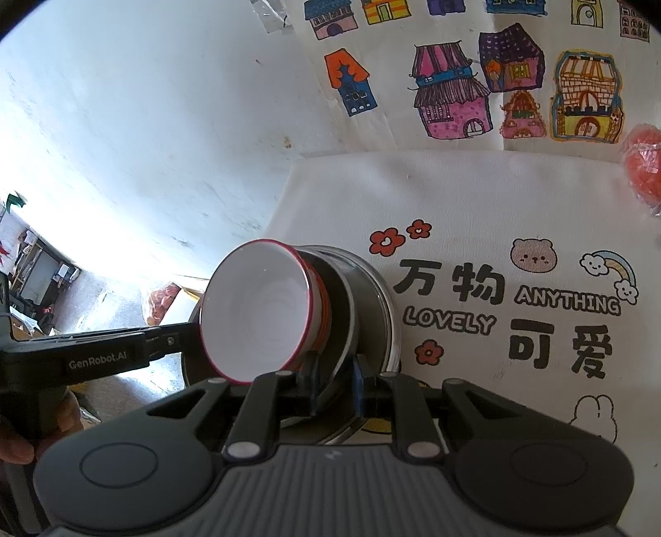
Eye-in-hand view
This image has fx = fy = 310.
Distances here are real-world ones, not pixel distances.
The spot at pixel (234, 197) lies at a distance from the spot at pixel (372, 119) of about 32.2 centimetres.
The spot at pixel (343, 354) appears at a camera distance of 14.7 centimetres.
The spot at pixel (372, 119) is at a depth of 29.7 centimetres.
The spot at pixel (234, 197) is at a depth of 52.5 centimetres.
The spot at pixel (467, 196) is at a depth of 24.9 centimetres.
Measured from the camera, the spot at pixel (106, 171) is 56.9 centimetres away.
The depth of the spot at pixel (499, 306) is 19.1 centimetres.
